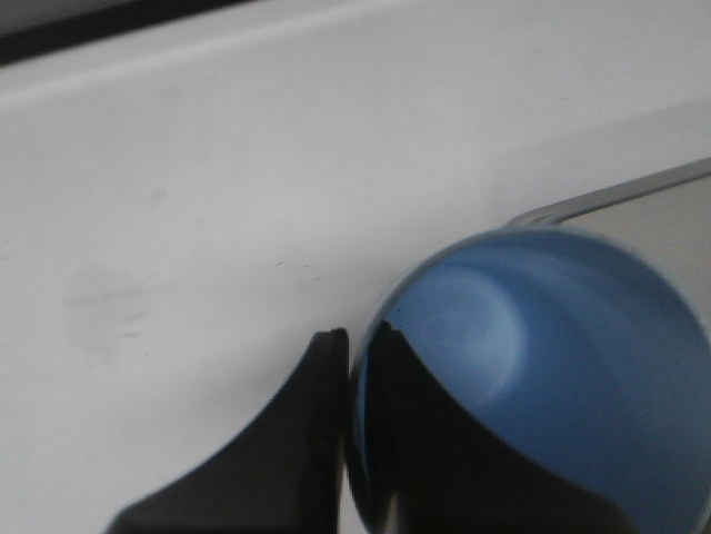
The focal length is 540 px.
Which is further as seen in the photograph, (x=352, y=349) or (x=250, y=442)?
(x=352, y=349)

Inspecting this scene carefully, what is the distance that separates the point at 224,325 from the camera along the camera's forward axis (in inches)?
10.51

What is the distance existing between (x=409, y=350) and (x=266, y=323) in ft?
0.56

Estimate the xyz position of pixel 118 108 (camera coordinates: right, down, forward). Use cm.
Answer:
(-12.0, -6.7, 27.7)

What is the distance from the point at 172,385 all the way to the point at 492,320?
160 millimetres

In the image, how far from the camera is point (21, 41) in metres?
0.27

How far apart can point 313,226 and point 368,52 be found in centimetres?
9.7

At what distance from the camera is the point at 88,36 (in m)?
0.28

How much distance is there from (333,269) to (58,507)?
6.57 inches

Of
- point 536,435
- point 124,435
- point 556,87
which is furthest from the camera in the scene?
point 556,87

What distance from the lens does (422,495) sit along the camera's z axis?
6.4cm

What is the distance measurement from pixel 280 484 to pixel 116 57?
10.72 inches

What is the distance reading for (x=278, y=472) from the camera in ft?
0.22

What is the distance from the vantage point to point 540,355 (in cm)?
17.7

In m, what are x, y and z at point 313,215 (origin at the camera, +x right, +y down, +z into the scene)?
(-0.022, -0.014, 0.277)

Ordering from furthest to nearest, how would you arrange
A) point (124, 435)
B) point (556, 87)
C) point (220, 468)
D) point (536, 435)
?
point (556, 87), point (124, 435), point (536, 435), point (220, 468)

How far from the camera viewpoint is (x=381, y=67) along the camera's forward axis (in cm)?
28.9

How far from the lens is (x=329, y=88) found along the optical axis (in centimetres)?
28.6

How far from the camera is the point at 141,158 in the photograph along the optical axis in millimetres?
274

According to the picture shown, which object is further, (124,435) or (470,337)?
(124,435)

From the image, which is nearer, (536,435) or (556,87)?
(536,435)

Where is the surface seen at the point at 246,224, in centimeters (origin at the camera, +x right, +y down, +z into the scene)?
(-5.6, -0.9, 27.4)

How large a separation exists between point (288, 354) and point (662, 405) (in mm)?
165
